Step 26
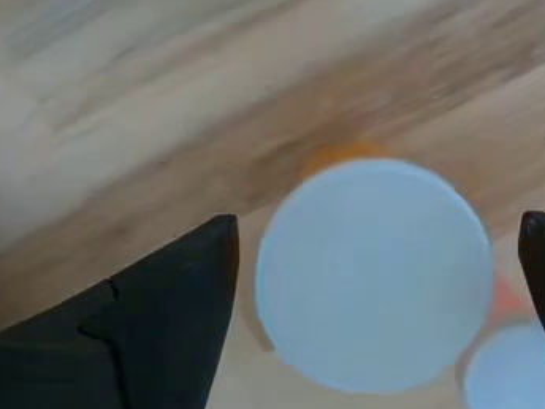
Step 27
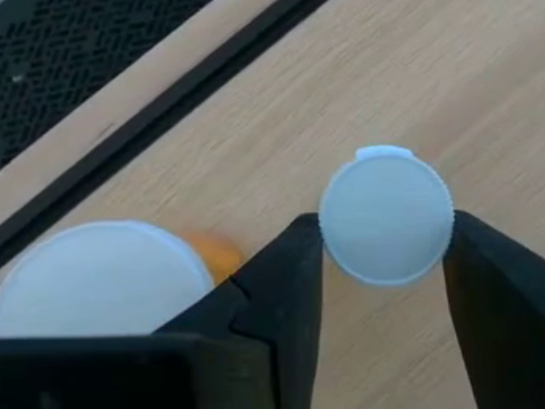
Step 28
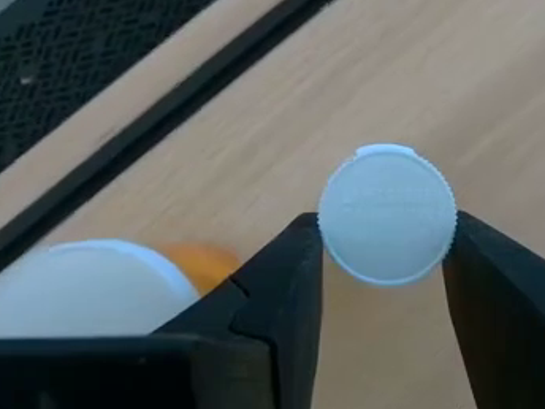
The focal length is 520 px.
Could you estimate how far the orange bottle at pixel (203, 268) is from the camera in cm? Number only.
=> 13
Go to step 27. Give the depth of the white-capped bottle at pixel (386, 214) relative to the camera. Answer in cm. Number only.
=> 10
